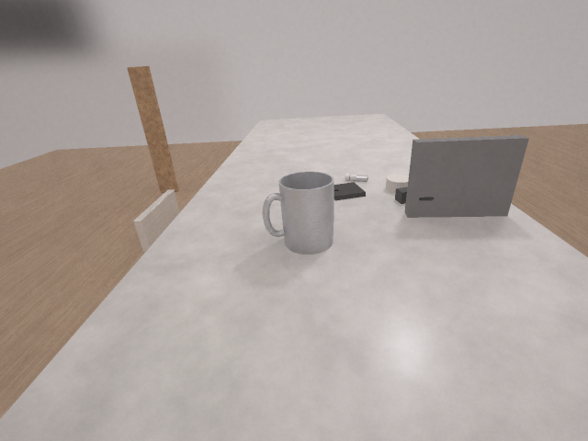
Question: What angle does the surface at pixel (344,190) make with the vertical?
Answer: 88°

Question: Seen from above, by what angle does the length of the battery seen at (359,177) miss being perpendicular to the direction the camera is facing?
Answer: 22°

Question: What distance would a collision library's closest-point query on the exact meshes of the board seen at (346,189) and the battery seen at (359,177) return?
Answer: 3 cm

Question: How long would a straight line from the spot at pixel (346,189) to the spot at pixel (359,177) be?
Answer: 8 cm

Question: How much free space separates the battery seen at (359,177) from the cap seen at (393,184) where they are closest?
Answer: 5 cm

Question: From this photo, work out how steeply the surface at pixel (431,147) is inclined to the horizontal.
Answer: 90°

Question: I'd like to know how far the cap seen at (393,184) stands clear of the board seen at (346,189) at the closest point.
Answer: 5 cm

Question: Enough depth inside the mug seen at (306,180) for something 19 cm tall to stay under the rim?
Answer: no

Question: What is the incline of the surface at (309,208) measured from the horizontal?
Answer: 90°

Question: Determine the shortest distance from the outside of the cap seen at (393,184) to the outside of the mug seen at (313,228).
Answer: 21 cm

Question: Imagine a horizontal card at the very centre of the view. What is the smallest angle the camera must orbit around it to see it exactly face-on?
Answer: 63°

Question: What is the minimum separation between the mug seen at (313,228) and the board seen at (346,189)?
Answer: 13 cm

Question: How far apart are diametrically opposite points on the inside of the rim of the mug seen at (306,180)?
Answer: 7 cm

